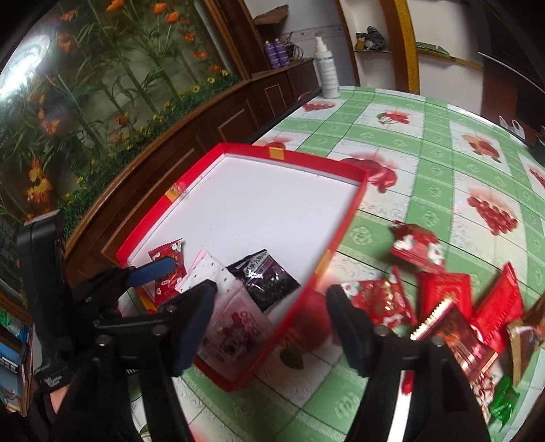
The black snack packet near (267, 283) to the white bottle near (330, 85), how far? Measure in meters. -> 0.499 m.
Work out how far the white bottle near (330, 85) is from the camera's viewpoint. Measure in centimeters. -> 40.9 cm.
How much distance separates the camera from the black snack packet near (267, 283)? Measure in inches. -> 7.2 in.
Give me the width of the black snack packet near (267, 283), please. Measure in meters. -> 0.053 m.
